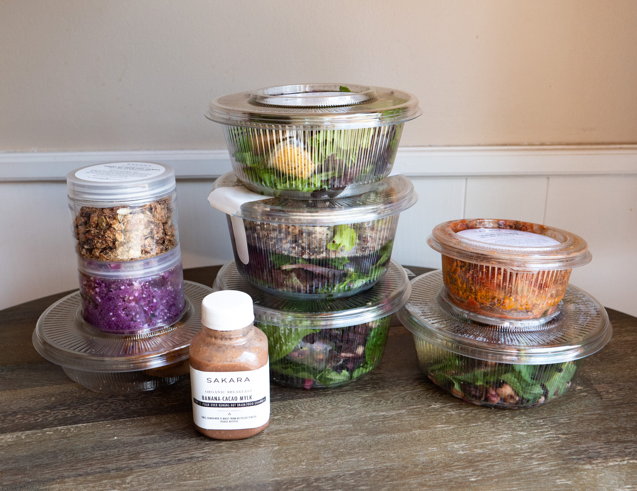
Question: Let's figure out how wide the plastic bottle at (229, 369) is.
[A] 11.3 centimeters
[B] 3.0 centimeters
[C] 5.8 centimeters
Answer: [C]

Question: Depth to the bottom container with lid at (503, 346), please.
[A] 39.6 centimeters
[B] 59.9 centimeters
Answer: [B]

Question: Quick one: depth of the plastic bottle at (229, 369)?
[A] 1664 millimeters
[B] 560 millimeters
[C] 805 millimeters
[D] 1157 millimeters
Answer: [B]

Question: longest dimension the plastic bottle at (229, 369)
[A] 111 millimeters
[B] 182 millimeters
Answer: [A]

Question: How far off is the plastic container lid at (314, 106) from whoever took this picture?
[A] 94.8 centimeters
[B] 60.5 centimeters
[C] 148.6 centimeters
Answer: [B]

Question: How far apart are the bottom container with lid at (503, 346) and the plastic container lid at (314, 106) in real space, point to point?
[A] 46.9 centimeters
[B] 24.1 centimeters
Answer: [B]

